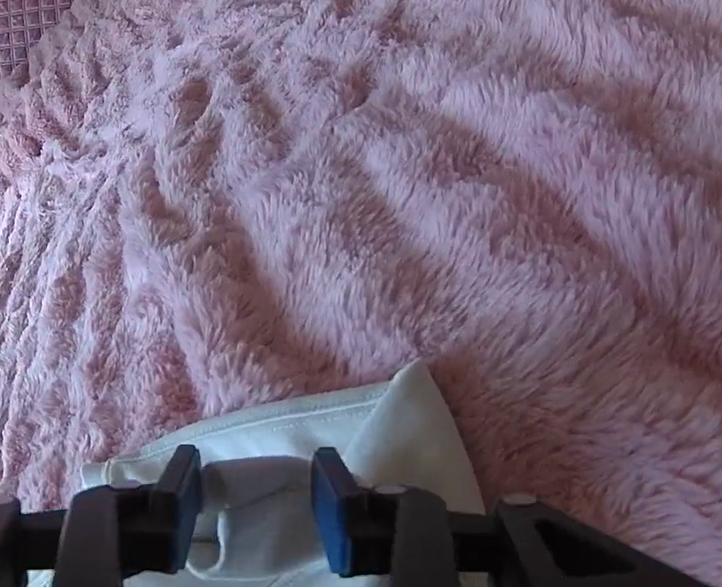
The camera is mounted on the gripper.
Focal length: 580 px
[request] Order the spot at <720, 474> and the spot at <319, 145> by distance to the camera: which is closest?
(A) the spot at <720, 474> (B) the spot at <319, 145>
[reply] (A)
[request] Tell me the distance between the camera and the spot at <548, 89>.
(A) 267 mm (B) 525 mm (C) 1031 mm
[reply] (A)
[request] How far does the camera sit from the spot at <86, 127>?
(A) 2279 mm (B) 960 mm (C) 1479 mm (D) 3510 mm
[reply] (B)
[request] Find the distance between the spot at <143, 403> and the camera.
(A) 169 mm (B) 46 mm (C) 323 mm (D) 88 mm
[reply] (C)
[request] Tell me the distance from the viewpoint to the spot at <38, 53>.
(A) 1238 mm (B) 2537 mm (C) 5198 mm
[reply] (A)
[request] Camera-to-spot at <23, 210> range?
(A) 893 mm (B) 1494 mm
[reply] (A)
[request] How far is the spot at <38, 53> away from the spot at <319, 145>?
(A) 378 mm (B) 207 mm (C) 690 mm (D) 1260 mm
[reply] (D)
